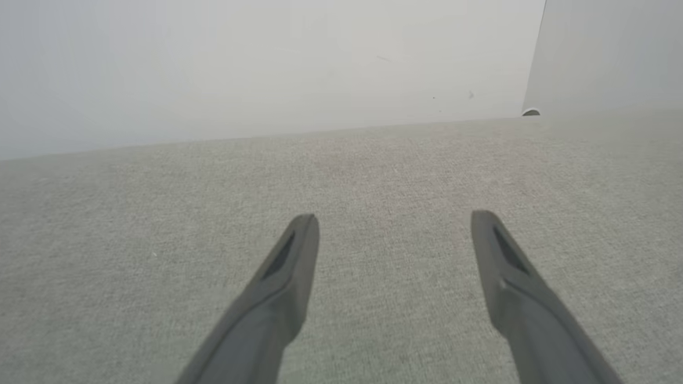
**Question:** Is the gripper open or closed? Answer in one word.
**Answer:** Open

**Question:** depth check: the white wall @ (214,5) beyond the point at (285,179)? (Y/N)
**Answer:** Y.

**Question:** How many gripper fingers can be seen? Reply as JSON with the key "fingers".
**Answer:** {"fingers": 2}

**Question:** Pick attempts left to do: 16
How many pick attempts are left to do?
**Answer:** There are 16 pick attempts left to do.

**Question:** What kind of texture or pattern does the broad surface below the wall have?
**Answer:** Fine, speckled, fabric-like weave

